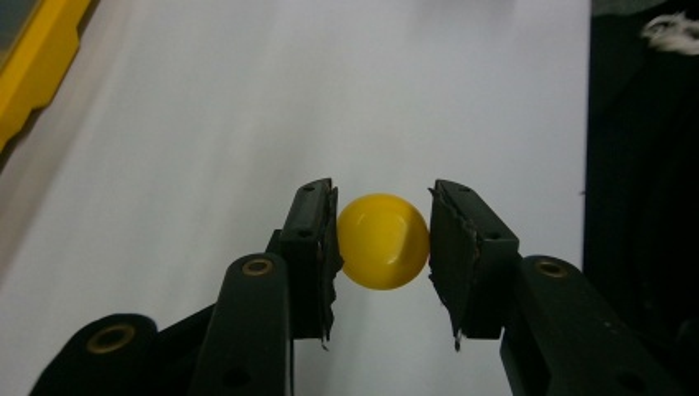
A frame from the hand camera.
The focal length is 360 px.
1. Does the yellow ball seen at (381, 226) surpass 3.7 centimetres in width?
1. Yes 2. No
2
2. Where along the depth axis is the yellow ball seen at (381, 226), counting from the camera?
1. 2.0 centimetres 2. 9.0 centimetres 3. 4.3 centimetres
2
